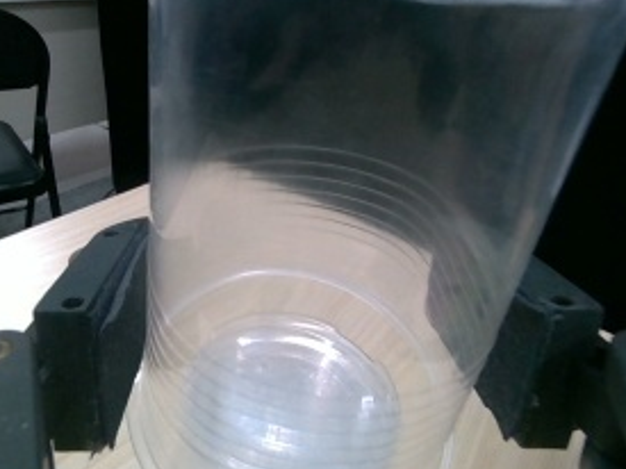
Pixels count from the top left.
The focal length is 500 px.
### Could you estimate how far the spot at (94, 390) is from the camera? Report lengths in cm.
6.8 centimetres

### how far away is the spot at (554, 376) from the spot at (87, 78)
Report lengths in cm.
178.0 centimetres

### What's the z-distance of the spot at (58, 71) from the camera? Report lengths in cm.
147.6 centimetres

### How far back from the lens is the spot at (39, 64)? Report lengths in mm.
890 millimetres

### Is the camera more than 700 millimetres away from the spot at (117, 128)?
Yes

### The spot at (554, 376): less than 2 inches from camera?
No

